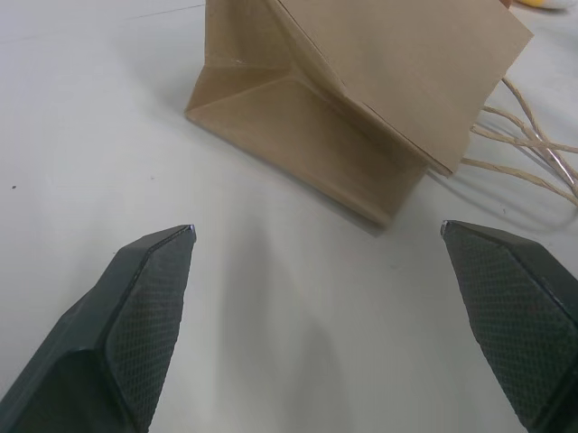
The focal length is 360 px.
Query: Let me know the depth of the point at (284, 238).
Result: Its depth is about 0.167 m.
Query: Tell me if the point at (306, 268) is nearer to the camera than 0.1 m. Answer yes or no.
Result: no
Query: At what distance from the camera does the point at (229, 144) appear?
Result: 0.200 m from the camera.
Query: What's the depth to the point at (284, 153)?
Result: 0.201 m, roughly.
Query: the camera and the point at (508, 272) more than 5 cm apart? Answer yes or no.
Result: yes
